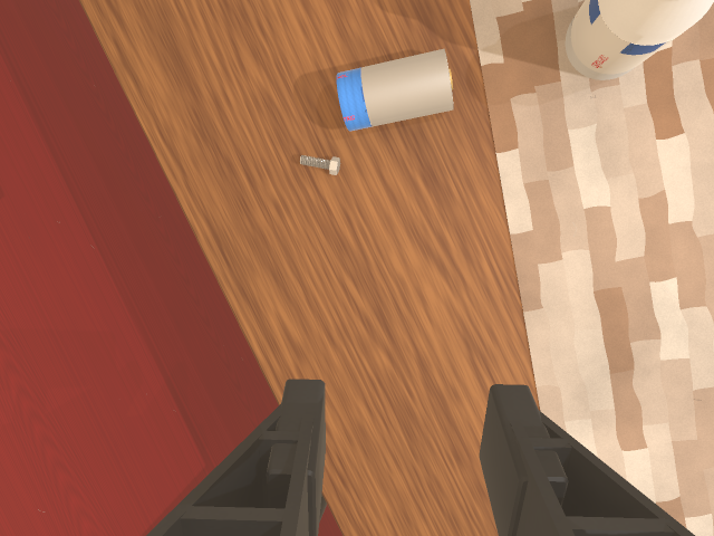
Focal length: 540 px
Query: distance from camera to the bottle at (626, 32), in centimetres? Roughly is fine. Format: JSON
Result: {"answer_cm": 23}
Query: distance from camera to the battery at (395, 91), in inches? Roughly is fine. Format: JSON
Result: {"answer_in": 12}
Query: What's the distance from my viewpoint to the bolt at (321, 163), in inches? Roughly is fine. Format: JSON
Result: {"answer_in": 13}
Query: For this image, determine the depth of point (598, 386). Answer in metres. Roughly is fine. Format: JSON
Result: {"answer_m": 0.32}
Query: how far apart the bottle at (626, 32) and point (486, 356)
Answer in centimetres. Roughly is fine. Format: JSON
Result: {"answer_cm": 19}
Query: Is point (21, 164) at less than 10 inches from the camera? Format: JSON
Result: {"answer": false}
